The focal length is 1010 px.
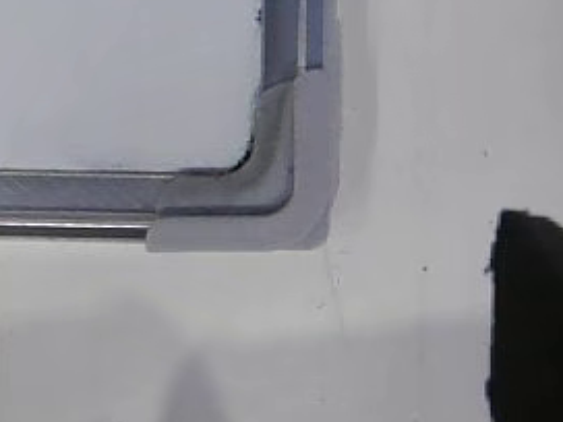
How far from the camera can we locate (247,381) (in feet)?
0.959

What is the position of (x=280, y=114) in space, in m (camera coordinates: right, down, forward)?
(0.000, -0.025, 0.269)

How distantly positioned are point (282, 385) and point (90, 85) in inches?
3.90

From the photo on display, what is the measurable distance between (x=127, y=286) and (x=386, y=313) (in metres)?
0.072

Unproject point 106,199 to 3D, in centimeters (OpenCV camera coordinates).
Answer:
(-4.6, -0.3, 27.1)

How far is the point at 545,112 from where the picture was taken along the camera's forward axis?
0.286 meters

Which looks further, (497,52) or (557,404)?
(497,52)

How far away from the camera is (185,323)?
0.290 m

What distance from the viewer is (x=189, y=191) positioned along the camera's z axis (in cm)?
27.2

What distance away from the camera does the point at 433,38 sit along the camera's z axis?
28.2cm

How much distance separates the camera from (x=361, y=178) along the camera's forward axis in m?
0.287

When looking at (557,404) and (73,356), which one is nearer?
(557,404)

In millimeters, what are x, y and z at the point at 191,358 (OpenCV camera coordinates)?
(-25, 41, 291)

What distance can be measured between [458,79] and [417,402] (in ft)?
0.297

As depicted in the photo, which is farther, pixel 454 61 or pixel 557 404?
pixel 454 61

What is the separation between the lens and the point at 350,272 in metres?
0.289

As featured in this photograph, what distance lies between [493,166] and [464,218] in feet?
0.054

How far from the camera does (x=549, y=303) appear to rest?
0.346 ft

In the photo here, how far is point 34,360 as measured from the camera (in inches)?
11.38

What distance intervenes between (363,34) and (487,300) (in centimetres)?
8.2

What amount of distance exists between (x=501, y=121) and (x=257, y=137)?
0.228 ft
